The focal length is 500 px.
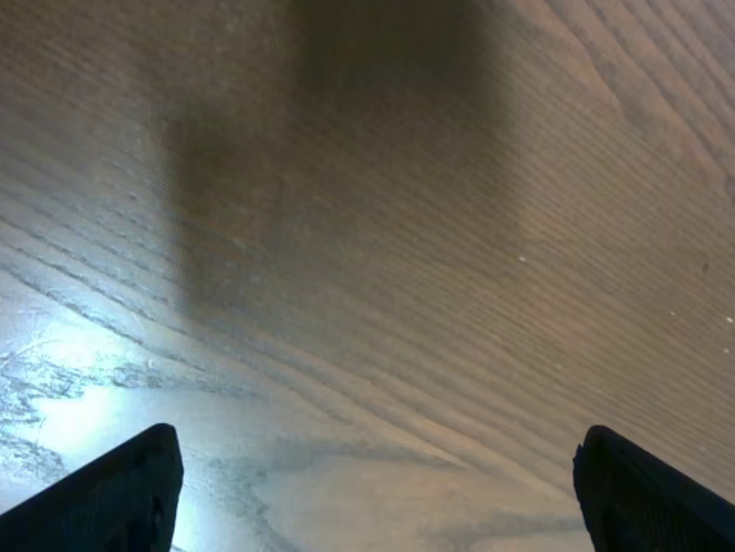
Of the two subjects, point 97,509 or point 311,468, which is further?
point 311,468

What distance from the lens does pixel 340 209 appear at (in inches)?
7.81

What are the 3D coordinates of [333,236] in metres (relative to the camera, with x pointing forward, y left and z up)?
(0.199, 0.014, 0.016)

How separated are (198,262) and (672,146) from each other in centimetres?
23.3

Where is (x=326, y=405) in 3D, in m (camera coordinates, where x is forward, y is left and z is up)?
(0.209, 0.017, -0.054)

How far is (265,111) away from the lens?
0.184 metres

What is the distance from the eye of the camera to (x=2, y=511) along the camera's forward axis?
176mm

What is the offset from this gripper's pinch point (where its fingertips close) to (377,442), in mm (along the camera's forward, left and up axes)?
(124, -4, -39)

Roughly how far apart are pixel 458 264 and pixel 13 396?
0.577 feet

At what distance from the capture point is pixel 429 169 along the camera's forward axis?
20.8cm

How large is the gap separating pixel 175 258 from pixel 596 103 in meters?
0.197

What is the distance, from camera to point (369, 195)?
201 mm

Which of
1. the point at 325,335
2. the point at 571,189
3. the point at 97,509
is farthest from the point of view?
the point at 571,189

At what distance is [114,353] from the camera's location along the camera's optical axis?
18.0cm

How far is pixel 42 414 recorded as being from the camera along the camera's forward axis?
0.575 ft

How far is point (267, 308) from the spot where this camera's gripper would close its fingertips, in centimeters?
10.9

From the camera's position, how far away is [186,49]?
0.565 ft

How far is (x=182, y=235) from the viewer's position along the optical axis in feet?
0.595

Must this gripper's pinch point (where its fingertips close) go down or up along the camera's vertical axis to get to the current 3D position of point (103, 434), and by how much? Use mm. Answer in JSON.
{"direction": "down", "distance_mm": 25}

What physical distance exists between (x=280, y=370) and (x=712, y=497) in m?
0.158

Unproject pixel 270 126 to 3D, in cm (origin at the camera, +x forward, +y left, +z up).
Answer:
(18.5, 3.6, 5.6)

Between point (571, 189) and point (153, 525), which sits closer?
point (153, 525)

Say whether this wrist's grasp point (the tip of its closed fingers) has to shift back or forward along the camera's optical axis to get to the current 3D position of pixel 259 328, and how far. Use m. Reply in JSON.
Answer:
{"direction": "forward", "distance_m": 0.100}

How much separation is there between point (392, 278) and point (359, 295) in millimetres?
16

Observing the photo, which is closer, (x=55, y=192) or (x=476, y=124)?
(x=55, y=192)

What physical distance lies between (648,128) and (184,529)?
0.276 metres

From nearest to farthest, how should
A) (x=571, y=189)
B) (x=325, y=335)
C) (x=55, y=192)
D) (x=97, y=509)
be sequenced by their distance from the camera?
(x=97, y=509)
(x=55, y=192)
(x=325, y=335)
(x=571, y=189)
